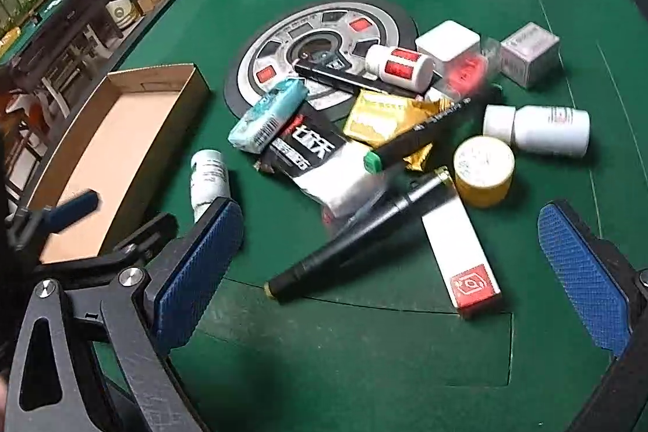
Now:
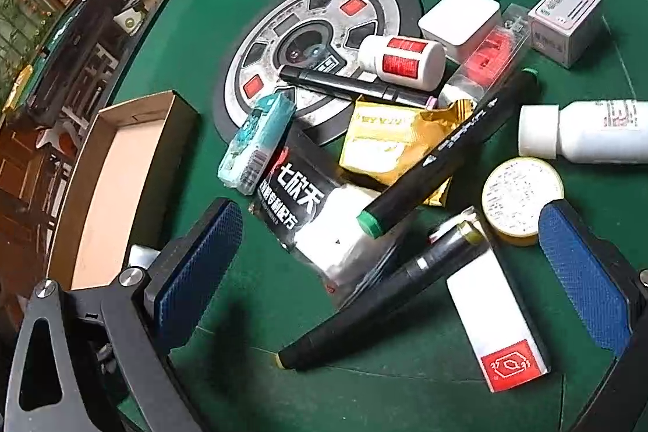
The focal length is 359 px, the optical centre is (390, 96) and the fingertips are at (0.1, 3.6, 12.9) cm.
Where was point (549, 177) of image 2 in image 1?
[504, 151]
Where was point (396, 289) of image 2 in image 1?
[383, 219]
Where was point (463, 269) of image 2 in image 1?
[435, 210]
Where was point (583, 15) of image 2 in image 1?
[542, 49]
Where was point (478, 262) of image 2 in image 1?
[447, 206]
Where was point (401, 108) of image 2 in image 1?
[397, 97]
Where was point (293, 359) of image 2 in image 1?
[283, 286]
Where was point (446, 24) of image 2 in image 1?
[436, 45]
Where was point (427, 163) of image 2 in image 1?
[417, 129]
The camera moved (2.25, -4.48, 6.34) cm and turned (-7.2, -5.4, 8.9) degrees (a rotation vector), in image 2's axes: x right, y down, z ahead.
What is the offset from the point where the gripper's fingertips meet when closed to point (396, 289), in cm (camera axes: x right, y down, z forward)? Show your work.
In image 1: (383, 219)
Lens distortion: too large to triangulate
Depth ≈ 14.9 cm
Right of the camera ≈ 0.3 cm
Down from the camera ≈ 8.9 cm
From the fingertips = (right, down, depth) - fingertips = (0.3, 8.9, 14.9) - (0.1, 3.6, 12.9) = (0.2, 5.3, 2.0) cm
If I closed now, would that point be between the fingertips? no
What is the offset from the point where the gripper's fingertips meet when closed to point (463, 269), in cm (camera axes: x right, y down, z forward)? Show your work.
In image 1: (435, 210)
Lens distortion: too large to triangulate
Depth ≈ 15.2 cm
Right of the camera ≈ 3.4 cm
Down from the camera ≈ 8.1 cm
From the fingertips = (right, down, depth) - fingertips = (3.4, 8.1, 15.2) - (0.1, 3.6, 12.9) = (3.3, 4.5, 2.3) cm
If I closed now, would that point be between the fingertips? no
